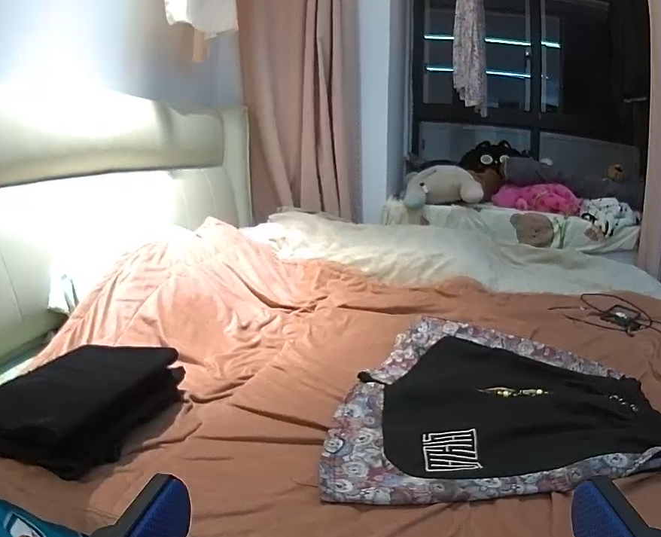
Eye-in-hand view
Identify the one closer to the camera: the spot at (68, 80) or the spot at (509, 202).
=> The spot at (68, 80)
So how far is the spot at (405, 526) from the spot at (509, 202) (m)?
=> 1.892 metres
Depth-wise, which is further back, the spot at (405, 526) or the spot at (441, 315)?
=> The spot at (441, 315)
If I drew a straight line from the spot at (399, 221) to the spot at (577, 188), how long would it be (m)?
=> 0.877 metres
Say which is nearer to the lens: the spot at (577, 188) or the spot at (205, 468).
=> The spot at (205, 468)
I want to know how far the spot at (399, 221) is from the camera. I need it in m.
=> 1.968 metres
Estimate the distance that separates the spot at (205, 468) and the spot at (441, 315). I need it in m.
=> 0.671 metres
